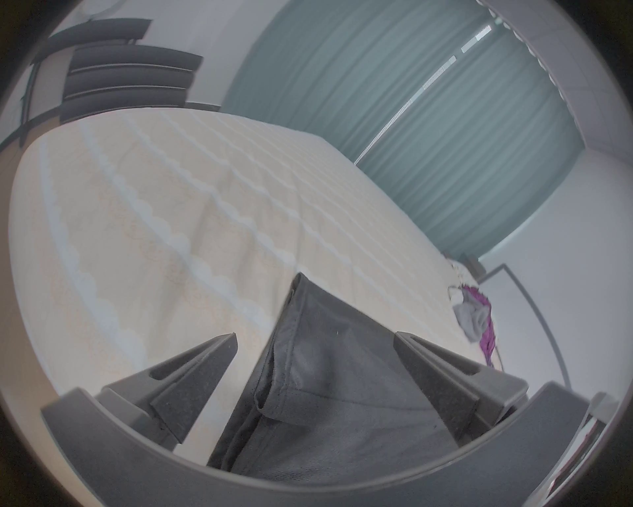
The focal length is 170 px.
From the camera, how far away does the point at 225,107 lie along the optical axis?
140.6cm

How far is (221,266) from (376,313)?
0.206 meters

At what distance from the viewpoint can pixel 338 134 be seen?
133.7cm

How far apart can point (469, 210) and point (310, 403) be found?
1.967 m

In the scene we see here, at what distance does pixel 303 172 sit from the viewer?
0.388 meters

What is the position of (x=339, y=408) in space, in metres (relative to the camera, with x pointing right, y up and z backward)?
(0.018, -0.121, -0.104)

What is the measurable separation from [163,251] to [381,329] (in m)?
0.246

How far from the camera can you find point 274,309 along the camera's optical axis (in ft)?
0.477

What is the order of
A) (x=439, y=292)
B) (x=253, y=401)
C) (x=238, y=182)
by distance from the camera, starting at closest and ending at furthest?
1. (x=253, y=401)
2. (x=238, y=182)
3. (x=439, y=292)

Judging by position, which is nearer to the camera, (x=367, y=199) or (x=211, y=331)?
(x=211, y=331)

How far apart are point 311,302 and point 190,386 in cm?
12.6

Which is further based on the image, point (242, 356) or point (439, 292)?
point (439, 292)

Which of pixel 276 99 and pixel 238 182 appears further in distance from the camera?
pixel 276 99

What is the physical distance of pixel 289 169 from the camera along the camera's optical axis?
354 millimetres

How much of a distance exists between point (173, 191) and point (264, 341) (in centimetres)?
17.6

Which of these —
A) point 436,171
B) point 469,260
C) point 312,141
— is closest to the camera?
point 312,141

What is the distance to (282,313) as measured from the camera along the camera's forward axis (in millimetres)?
148

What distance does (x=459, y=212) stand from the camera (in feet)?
4.349

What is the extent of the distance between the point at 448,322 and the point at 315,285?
48.0 centimetres

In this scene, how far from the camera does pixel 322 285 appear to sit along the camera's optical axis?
0.201 m

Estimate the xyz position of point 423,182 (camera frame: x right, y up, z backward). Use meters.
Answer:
(0.967, 0.642, -1.321)

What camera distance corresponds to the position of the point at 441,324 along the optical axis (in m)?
0.359

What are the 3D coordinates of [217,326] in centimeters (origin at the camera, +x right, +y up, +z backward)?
(-7.2, -5.3, -10.8)
